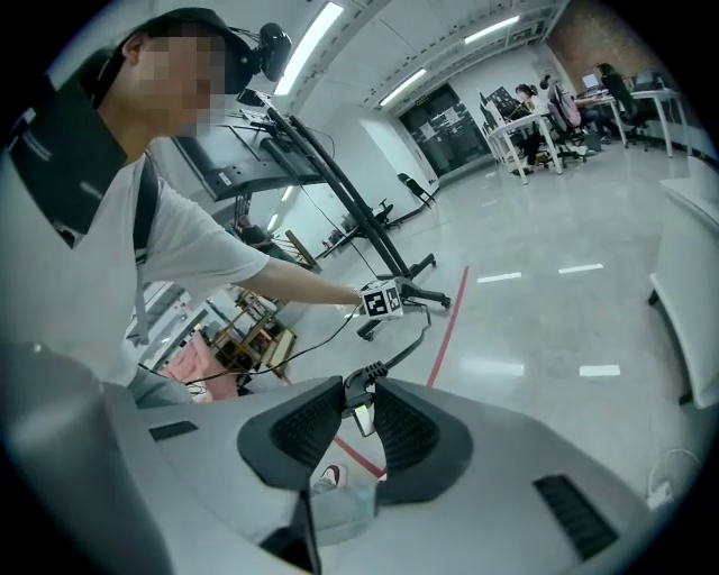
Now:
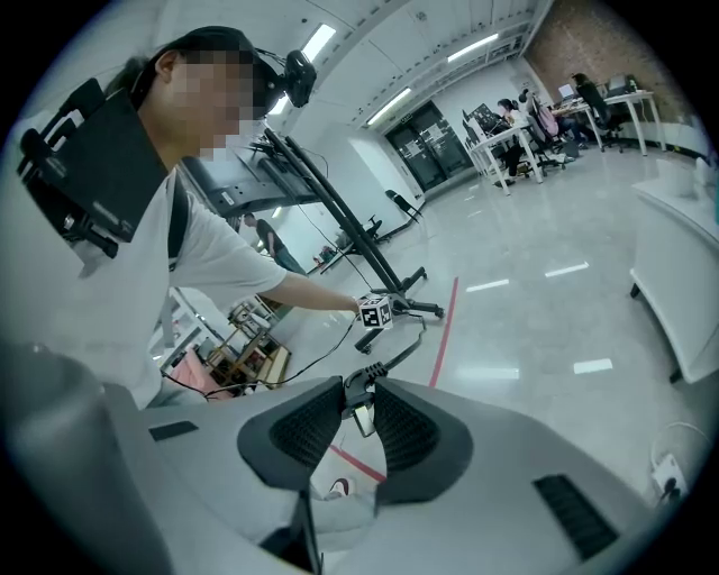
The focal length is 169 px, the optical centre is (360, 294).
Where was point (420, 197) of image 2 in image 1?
[434, 182]
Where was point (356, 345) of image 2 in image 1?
[358, 331]
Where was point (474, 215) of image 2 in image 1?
[489, 202]
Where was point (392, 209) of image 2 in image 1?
[404, 193]
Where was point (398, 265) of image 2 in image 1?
[407, 251]
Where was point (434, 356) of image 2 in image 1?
[437, 348]
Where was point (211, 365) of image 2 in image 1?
[217, 347]
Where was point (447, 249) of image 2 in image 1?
[459, 237]
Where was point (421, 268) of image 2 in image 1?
[431, 255]
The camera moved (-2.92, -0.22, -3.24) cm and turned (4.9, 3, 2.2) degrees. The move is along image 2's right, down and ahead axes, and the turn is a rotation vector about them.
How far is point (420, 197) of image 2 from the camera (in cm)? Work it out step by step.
In image 1: (434, 182)
Lens distortion: too large to triangulate
Estimated depth ~ 479.2 cm
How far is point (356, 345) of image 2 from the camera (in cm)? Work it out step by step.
In image 1: (358, 331)
Lens distortion: small
With the camera's turn undone = (358, 331) rotated by (-4.9, -3, -2.2) degrees = (351, 347)
Parallax in x = 351 - 356 = -5 px, too small to triangulate
Estimated depth ~ 107.2 cm
